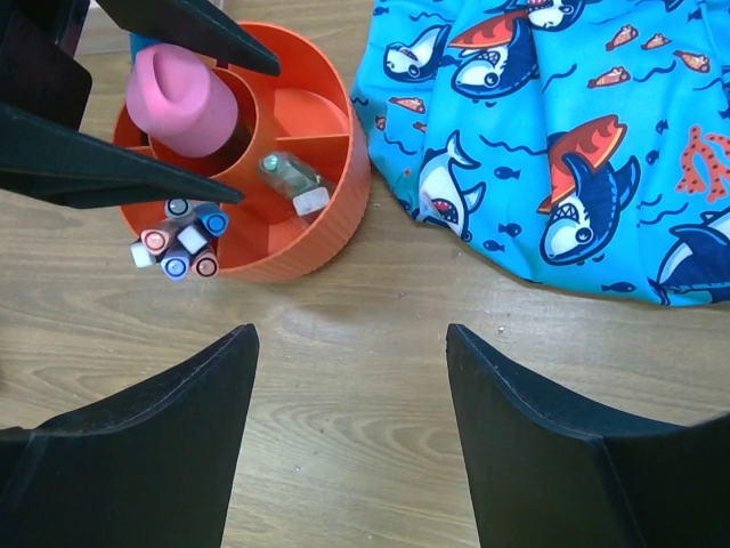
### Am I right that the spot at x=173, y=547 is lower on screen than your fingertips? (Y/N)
Y.

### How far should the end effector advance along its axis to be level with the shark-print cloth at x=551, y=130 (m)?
Something like 0.147 metres.

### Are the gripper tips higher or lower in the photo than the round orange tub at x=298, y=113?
In the photo, the gripper tips appear lower than the round orange tub at x=298, y=113.

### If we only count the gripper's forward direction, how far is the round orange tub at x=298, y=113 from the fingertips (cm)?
Roughly 21.7 centimetres.

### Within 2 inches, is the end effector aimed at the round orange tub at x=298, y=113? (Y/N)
N.

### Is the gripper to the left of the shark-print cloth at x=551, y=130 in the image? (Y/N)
Y.

